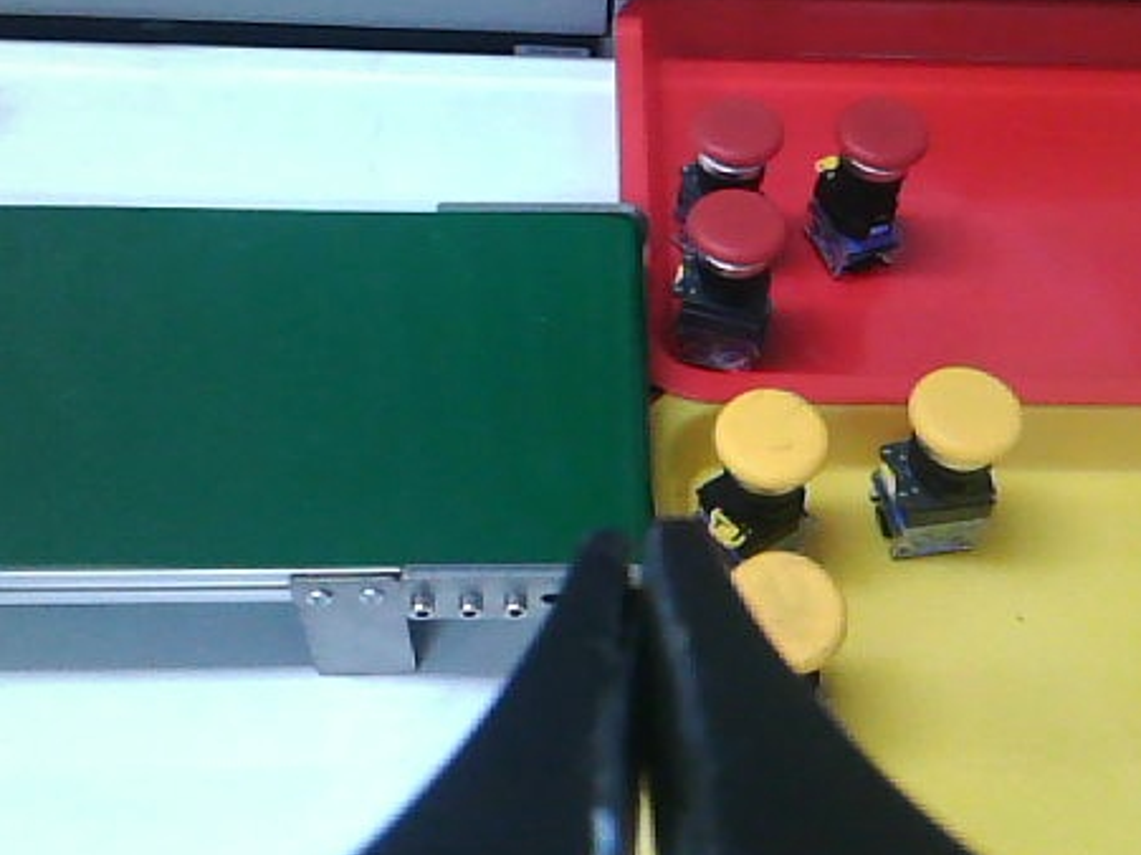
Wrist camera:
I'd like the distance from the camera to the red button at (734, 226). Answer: 46.2 centimetres
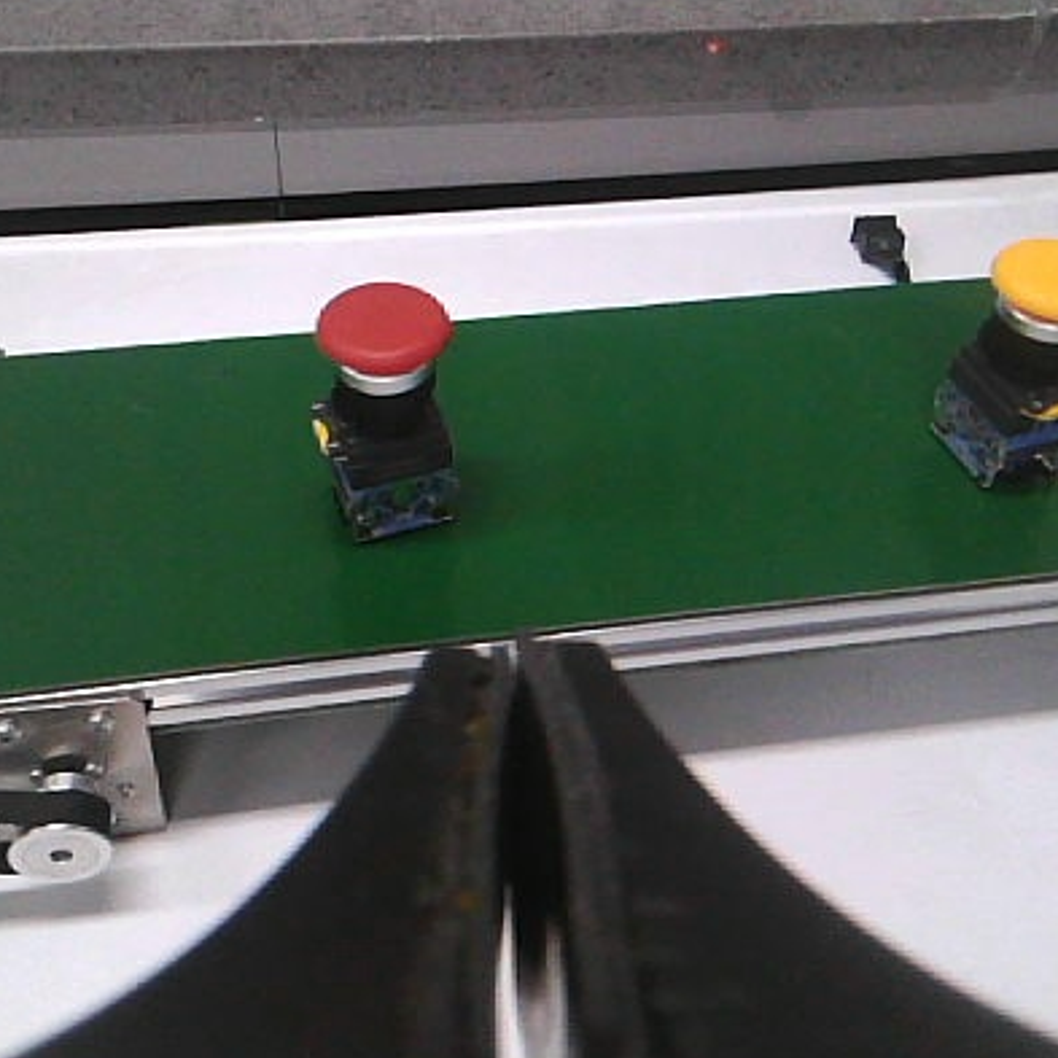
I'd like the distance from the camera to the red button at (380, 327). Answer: 36.8 centimetres
